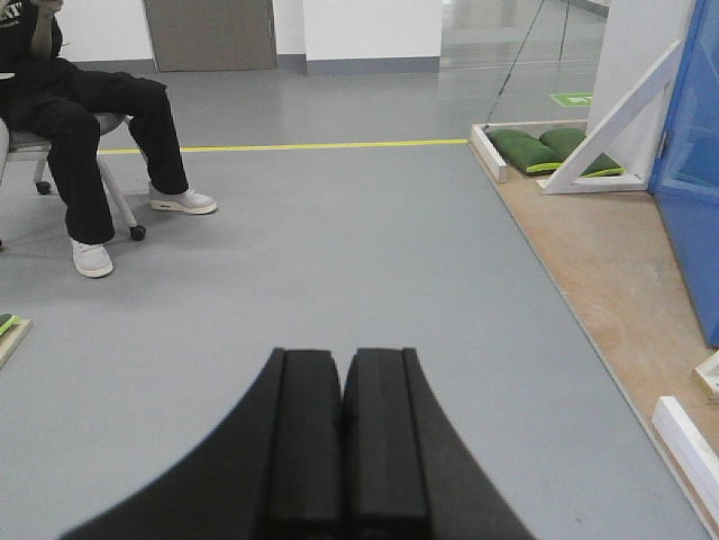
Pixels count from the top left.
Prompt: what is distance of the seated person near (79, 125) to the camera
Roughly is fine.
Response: Approximately 165 cm.

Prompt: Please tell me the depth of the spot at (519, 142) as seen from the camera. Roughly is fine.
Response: 249 cm.

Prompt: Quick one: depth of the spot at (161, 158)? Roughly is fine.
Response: Close to 202 cm.

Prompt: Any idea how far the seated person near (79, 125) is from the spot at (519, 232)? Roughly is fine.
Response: That's roughly 148 cm.

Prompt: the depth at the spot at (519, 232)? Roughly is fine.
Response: 199 cm, roughly.

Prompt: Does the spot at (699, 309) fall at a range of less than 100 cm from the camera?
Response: No

